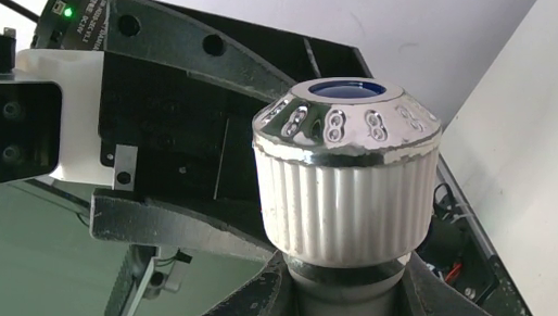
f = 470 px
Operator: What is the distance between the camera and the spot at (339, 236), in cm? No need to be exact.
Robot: 8 cm
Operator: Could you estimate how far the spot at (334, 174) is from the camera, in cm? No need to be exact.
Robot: 8 cm
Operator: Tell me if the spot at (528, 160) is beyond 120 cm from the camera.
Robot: no
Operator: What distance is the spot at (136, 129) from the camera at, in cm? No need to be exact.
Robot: 21 cm
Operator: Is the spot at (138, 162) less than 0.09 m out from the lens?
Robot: no
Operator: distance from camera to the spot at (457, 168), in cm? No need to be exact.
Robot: 70 cm
